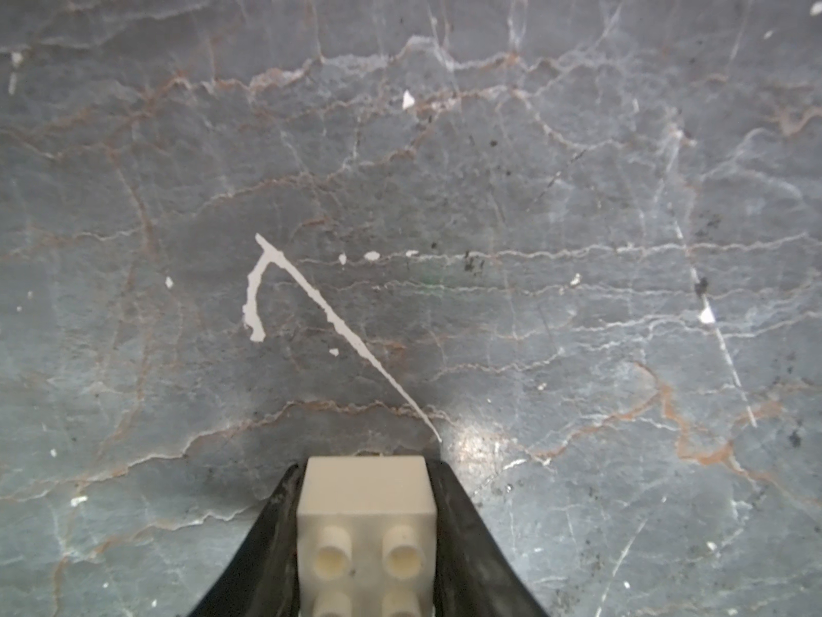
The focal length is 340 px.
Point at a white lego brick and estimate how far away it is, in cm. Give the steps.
Location: (368, 500)
Edge pixels: (298, 536), (435, 536)
Apparent span = 435 - 298 = 137 px
Actual span ~ 3.1 cm
Depth = focal length * actual span / apparent span = 340 * 3.1 / 137 = 7.7 cm
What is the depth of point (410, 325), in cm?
8.9
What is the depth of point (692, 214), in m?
0.085
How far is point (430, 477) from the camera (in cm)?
8.9
